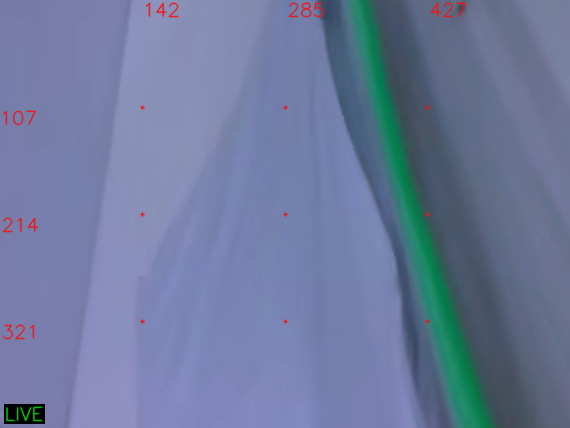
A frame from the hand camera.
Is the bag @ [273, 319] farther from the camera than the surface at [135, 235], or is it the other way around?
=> The surface at [135, 235].
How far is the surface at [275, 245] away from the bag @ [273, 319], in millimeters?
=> 29mm.
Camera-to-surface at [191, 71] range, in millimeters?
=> 574mm.
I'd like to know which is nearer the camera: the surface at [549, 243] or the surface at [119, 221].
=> The surface at [549, 243].
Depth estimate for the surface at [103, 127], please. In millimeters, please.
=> 675mm.
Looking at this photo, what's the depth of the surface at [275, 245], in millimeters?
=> 401mm.
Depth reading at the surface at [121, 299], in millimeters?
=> 556mm.
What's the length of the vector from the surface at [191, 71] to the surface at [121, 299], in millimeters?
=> 113mm.
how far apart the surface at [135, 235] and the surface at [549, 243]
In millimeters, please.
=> 323mm.
